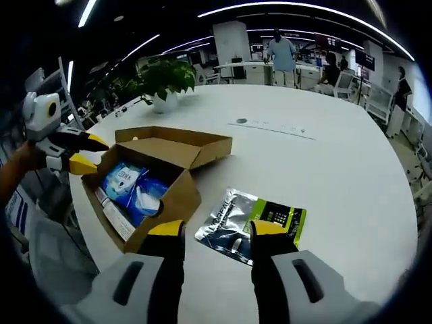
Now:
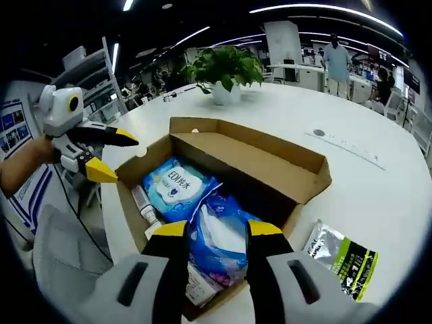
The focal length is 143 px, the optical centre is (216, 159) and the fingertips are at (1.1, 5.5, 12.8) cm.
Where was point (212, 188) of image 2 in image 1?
[142, 174]
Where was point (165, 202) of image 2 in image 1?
[116, 193]
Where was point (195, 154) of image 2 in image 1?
[134, 155]
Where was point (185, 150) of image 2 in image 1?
[128, 153]
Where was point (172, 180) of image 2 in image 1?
[120, 177]
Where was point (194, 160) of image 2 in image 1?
[134, 160]
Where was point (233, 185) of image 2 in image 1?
[157, 171]
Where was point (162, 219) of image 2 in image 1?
[115, 204]
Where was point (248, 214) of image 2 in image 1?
[163, 186]
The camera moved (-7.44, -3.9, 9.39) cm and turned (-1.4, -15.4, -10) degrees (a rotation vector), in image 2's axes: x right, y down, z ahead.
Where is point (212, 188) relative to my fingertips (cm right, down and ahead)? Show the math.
Same point in image 1: (142, 174)
Lens distortion: too large to triangulate
Estimated depth: about 20.9 cm
Right of the camera = (x - centre x) * depth / focal length = (212 - 216) * 20.9 / 143 = -0.6 cm
Down from the camera = (y - centre y) * depth / focal length = (188 - 159) * 20.9 / 143 = 4.2 cm
From the fingertips = (right, down, depth) - fingertips = (-0.6, 4.2, 20.9) - (1.1, 5.5, 12.8) = (-1.7, -1.3, 8.1) cm
Would closing now pinch that exact spot? no
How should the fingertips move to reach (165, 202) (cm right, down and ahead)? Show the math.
Same point in image 1: (116, 193)
Lens distortion: significant, but it mostly cancels in the depth
Without the rotation = (116, 193) rotated by (1.4, 15.4, 10) degrees = (162, 173)
Parallax in y = 173 - 202 = -29 px
Pixels from centre = 173 - 159 = 14 px
Depth = (focal length * move down - pixels from centre * move ahead) / parallax = (143 * (-3.9) - 14 * 9.39) / (-29) = (-557.7 - 131.46) / (-29) = -689.16 / (-29) = 23.8 cm
Right of the camera: about -9.4 cm
Down from the camera: about 7.8 cm
From the fingertips = (right, down, depth) - fingertips = (-9.4, 7.8, 23.8) - (1.1, 5.5, 12.8) = (-10.5, 2.3, 11.0) cm
Would closing now pinch that exact spot? no
